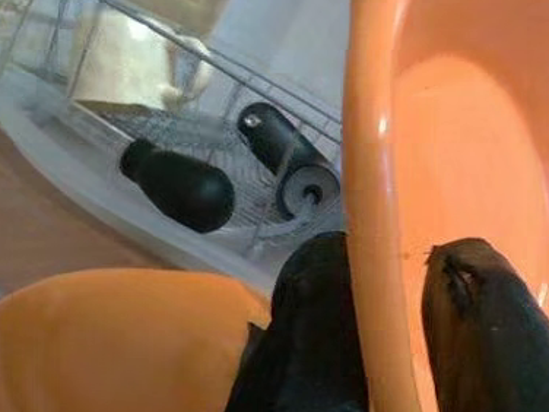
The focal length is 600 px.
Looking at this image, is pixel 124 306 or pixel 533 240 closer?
pixel 533 240

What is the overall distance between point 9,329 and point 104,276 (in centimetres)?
7.4

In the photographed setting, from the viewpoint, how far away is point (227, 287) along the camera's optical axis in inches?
13.90

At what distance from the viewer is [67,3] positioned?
515 mm

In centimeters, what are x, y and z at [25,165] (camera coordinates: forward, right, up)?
(41.6, -16.5, 2.7)

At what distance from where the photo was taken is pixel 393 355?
61 millimetres

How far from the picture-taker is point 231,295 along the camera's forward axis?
1.146 ft

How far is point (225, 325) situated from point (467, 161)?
209 mm

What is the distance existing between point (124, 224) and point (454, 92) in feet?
0.910

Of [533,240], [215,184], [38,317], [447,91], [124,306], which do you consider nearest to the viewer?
[447,91]

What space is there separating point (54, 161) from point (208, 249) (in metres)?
0.117

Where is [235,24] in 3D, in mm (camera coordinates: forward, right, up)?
(789, -50, 238)

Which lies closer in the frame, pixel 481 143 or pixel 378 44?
pixel 378 44

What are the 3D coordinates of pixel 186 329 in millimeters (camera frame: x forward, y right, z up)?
(299, -43, -61)

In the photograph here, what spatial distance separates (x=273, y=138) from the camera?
25.19 inches

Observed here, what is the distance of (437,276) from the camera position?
0.268 ft

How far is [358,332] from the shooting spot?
6.3 centimetres

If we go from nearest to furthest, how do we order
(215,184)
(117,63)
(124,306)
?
1. (124,306)
2. (215,184)
3. (117,63)

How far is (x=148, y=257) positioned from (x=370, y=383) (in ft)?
1.122

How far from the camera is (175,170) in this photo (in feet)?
1.303

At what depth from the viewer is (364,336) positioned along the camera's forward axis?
6.2 centimetres

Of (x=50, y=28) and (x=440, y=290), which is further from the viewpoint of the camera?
(x=50, y=28)

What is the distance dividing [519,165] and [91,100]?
0.397m
